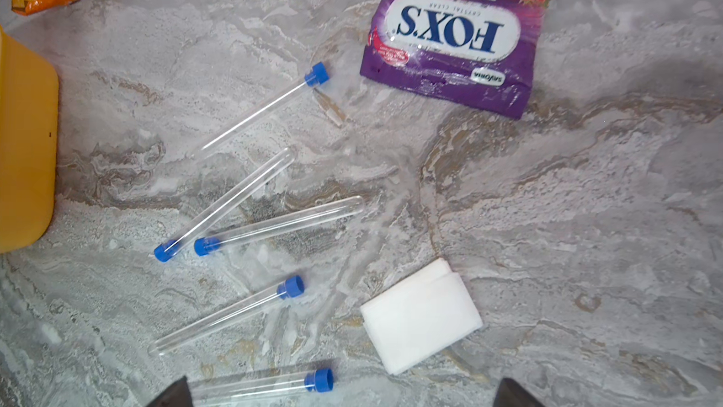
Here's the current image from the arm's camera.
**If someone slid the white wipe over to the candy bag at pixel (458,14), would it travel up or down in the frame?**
up

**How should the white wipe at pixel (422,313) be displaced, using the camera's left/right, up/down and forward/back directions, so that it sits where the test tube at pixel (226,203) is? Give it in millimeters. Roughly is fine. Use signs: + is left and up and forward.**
[170, 80, 69]

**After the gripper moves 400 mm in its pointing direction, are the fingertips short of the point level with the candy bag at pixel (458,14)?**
no

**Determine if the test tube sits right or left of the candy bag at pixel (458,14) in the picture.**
left

